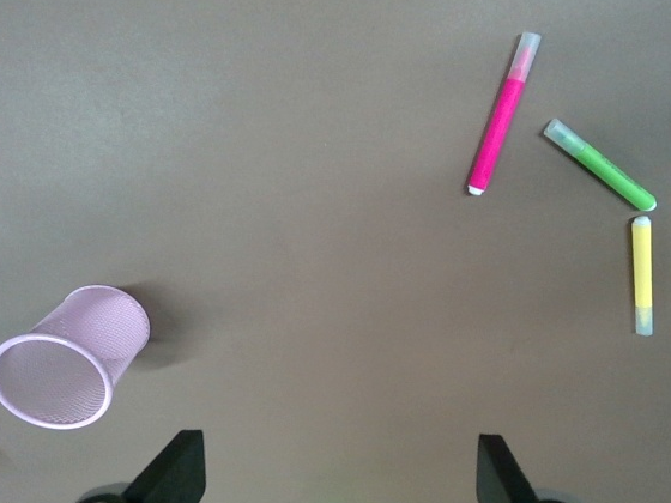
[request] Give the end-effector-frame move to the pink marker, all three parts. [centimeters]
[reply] Right 12.0 cm, then up 18.6 cm, then forward 23.9 cm.
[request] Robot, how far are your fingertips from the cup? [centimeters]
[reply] 38.4 cm.
